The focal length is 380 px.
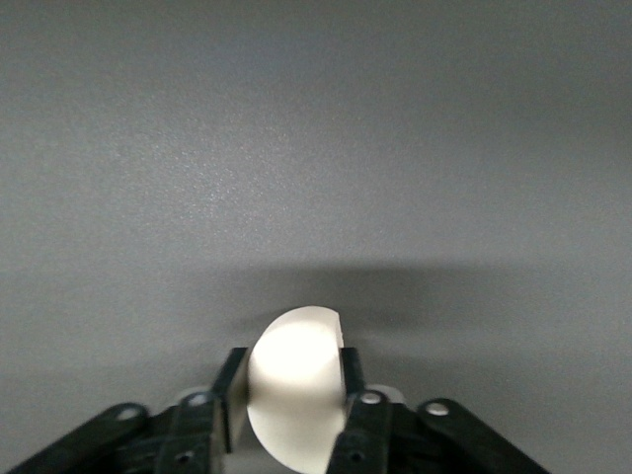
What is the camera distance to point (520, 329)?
0.629 feet

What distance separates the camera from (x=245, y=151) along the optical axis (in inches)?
7.17

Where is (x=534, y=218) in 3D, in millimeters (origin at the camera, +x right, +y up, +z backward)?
(108, 11, -190)

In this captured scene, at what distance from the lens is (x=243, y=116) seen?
18.2 cm

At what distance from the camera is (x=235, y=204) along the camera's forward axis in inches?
7.19

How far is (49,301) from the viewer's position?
7.06 inches

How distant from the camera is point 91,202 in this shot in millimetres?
179

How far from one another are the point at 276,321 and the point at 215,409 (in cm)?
4.9

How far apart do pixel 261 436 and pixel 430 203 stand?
0.128 metres

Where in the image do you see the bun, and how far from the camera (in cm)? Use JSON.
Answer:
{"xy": [296, 380], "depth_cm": 14.0}

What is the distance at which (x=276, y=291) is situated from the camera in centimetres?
18.5

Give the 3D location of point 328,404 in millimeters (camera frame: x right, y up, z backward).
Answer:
(3, -60, -140)

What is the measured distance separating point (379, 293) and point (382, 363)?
35 mm

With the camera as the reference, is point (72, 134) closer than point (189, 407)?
No

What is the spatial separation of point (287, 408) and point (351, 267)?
0.237ft

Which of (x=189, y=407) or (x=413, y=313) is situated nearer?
(x=189, y=407)

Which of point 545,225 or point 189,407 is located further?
point 545,225

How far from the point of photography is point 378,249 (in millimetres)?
187
